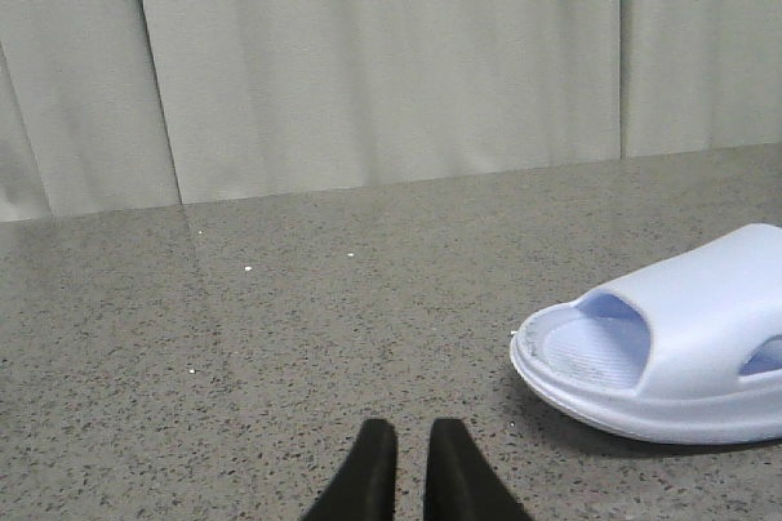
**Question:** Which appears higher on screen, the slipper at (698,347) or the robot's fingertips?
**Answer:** The slipper at (698,347).

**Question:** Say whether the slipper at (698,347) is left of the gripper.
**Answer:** No.

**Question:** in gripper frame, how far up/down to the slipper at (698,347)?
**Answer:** Down by 0.030 m.

